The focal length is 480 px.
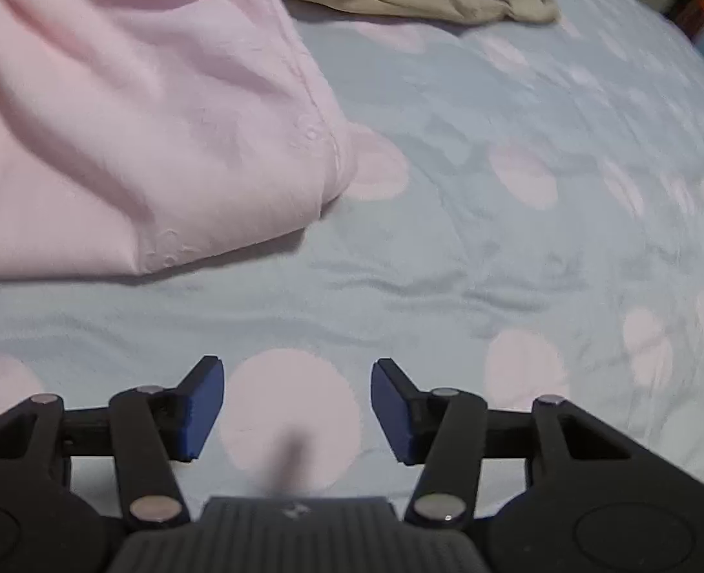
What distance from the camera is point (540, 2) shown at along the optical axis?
544 millimetres

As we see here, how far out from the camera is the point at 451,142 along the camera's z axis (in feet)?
1.15

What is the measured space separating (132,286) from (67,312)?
3.5cm

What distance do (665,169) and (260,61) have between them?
516 millimetres

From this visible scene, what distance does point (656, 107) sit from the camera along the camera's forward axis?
23.85 inches

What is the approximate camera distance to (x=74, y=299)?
0.677ft

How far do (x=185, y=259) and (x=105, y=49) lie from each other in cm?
14.6

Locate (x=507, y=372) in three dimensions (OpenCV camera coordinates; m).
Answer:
(0.093, 0.051, 0.276)

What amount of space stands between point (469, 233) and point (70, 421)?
0.28 meters

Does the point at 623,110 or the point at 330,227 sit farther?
the point at 623,110

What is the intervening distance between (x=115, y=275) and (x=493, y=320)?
0.707 feet

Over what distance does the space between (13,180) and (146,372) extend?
0.14 m

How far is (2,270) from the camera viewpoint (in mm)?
195

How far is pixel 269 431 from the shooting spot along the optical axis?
213 mm

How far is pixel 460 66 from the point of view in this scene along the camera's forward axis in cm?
41.1

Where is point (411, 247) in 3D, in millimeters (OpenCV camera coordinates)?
(36, -23, 290)

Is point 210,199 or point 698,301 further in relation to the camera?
point 698,301

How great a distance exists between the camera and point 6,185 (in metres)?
0.21

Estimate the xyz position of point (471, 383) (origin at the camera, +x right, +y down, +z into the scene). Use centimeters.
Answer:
(6.8, 5.4, 26.3)

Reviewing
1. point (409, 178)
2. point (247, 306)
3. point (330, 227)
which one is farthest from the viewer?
point (409, 178)

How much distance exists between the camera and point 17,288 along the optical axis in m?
0.20

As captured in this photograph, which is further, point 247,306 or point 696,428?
point 696,428

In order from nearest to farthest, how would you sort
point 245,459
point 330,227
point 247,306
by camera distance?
point 245,459 → point 247,306 → point 330,227
